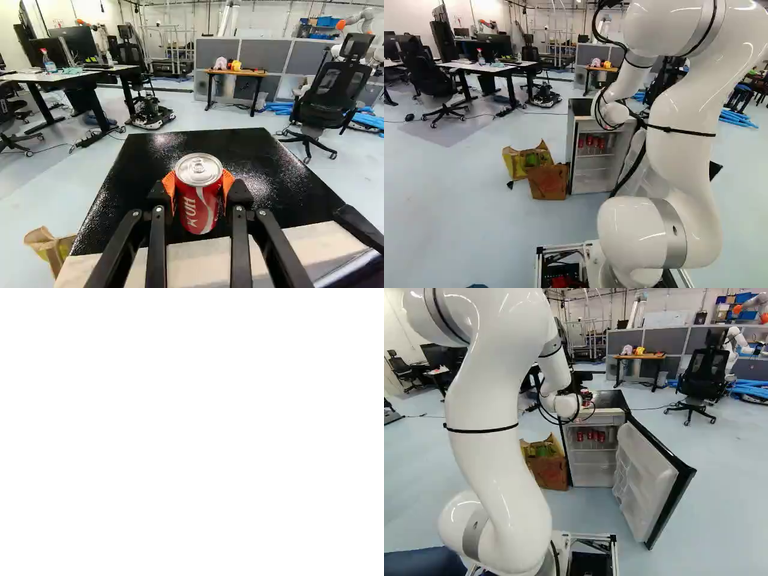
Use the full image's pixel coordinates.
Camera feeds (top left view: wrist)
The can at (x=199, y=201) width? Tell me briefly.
Around 46 mm, I'd say.
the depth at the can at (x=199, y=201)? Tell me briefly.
Estimated at 160 mm.
